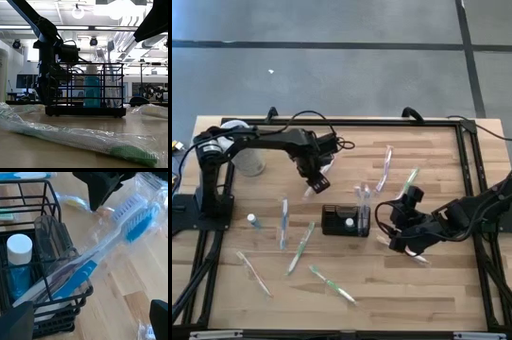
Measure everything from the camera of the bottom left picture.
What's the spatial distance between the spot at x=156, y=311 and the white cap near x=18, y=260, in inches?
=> 5.3 inches
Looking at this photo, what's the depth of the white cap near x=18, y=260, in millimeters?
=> 197 millimeters
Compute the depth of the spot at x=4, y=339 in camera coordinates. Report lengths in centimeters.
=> 6.8 centimeters
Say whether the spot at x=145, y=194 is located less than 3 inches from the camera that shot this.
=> no
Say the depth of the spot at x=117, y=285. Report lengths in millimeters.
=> 324 millimeters
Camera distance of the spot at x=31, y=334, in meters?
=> 0.098 meters
